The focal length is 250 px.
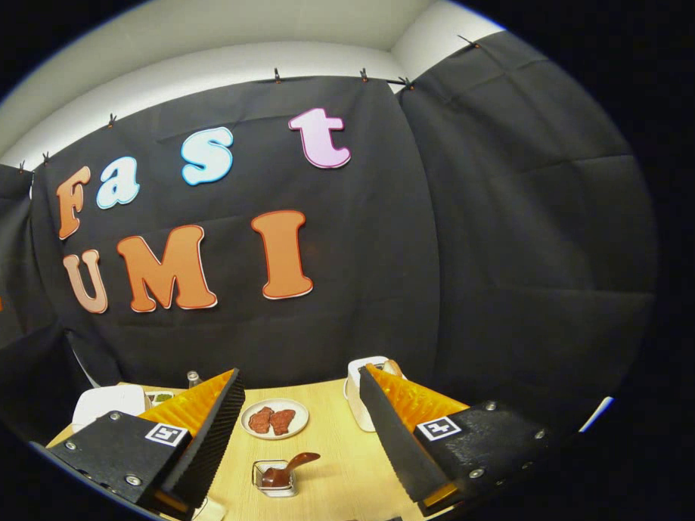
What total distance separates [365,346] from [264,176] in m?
0.78

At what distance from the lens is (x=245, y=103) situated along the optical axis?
0.66 metres

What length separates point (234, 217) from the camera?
0.69 metres

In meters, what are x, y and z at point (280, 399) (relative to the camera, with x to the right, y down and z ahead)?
(-0.186, 0.504, 0.629)

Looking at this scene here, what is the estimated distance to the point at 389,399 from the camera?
0.10 m

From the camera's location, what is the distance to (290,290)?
2.530 ft

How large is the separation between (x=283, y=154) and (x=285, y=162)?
0.121 feet

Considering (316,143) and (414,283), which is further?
(414,283)

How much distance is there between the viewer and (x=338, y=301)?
2.692 ft

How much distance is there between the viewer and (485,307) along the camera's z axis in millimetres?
694

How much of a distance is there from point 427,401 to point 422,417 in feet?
0.05

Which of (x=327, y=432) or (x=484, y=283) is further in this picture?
(x=484, y=283)

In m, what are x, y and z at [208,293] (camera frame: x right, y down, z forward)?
(-0.451, 0.123, 0.690)

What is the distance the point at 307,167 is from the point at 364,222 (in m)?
0.29

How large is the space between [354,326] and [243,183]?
0.68m

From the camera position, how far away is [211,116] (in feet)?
2.06

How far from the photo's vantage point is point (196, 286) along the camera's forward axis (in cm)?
67.4

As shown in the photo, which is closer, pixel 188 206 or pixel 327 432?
pixel 327 432

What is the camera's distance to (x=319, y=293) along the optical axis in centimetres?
80.1

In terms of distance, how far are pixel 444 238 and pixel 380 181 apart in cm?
33.2

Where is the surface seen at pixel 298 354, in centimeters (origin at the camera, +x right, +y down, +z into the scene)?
(-16.5, 38.6, 80.2)
